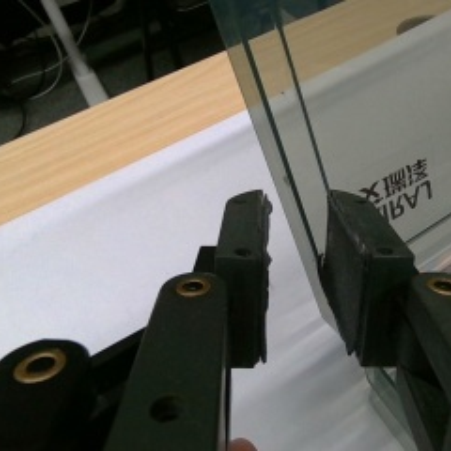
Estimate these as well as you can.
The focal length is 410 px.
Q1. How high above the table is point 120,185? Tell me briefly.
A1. It's 0.0 inches up.

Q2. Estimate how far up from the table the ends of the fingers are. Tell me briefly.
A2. I'd estimate 2.5 inches.

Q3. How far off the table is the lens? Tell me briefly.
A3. The camera is at 6.1 inches.

